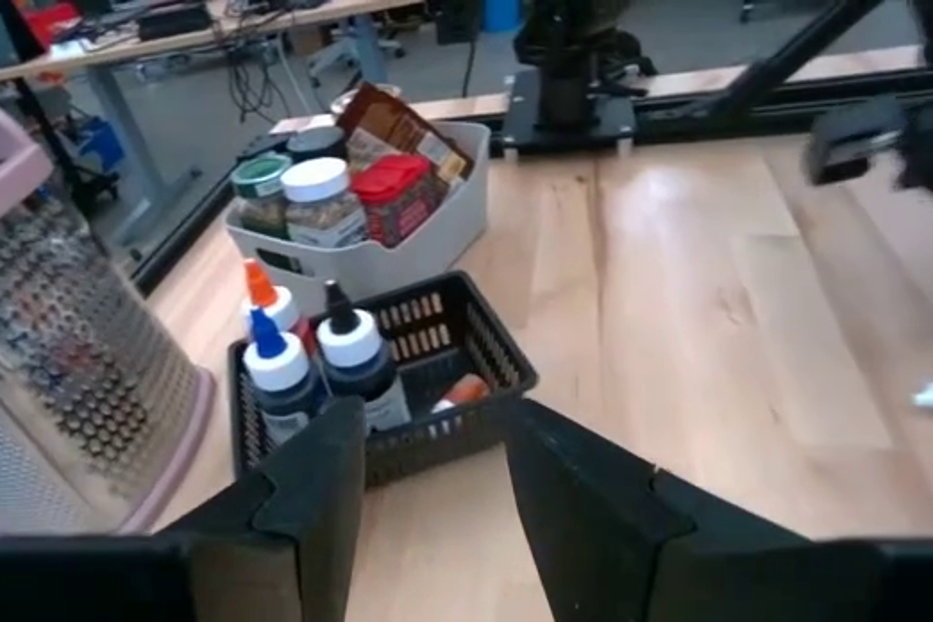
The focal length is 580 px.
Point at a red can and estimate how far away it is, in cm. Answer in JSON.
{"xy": [399, 188], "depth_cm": 41.6}
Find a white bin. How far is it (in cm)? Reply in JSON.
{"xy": [374, 268], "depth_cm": 38.7}
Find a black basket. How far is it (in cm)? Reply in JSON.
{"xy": [442, 329], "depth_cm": 38.0}
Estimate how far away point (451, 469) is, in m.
0.319
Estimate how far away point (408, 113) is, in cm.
45.6
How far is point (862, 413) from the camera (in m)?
0.294
